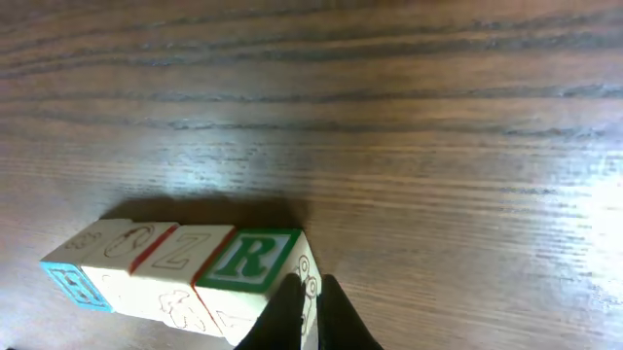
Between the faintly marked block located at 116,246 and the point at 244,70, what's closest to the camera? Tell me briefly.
Pretty sure it's the point at 244,70.
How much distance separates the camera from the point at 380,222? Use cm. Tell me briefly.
The point at 380,222 sits about 10.0 centimeters away.
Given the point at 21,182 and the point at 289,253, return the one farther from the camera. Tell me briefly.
The farther one is the point at 21,182.
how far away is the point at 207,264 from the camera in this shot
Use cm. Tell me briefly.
Looks like 11.0 centimeters.
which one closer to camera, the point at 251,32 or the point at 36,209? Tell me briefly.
Pretty sure it's the point at 251,32.
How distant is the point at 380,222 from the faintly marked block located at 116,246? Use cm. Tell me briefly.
The distance is about 11.0 centimeters.
